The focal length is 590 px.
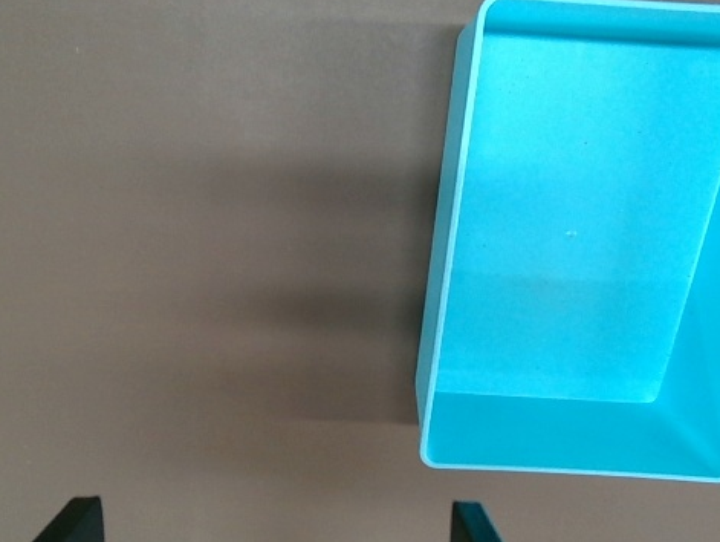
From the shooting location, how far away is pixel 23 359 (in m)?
0.501

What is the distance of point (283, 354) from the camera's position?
1.680ft

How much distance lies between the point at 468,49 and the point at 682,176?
225 millimetres

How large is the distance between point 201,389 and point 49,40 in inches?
11.94

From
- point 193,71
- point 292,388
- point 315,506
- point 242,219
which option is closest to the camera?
point 193,71

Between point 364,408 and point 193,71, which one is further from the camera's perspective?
point 364,408

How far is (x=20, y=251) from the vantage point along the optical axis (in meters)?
0.474

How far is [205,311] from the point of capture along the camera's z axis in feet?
1.630

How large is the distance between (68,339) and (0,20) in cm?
25.4

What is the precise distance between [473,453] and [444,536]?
0.177 meters

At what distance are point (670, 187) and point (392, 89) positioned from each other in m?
0.236

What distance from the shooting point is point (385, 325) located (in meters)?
0.509

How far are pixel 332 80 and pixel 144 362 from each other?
286mm

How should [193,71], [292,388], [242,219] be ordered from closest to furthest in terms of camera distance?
[193,71], [242,219], [292,388]

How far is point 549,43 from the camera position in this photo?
1.480ft

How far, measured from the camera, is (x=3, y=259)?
1.557 feet

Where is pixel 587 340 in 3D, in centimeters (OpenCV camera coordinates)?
(19.7, 6.1, 52.4)

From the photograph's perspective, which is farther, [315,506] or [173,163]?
[315,506]

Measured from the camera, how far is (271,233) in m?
0.480

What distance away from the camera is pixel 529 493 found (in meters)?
0.568

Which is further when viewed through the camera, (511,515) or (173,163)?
(511,515)

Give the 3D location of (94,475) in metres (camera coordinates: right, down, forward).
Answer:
(-0.255, 0.195, 0.540)

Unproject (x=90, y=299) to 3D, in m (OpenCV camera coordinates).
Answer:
(-0.229, 0.024, 0.489)
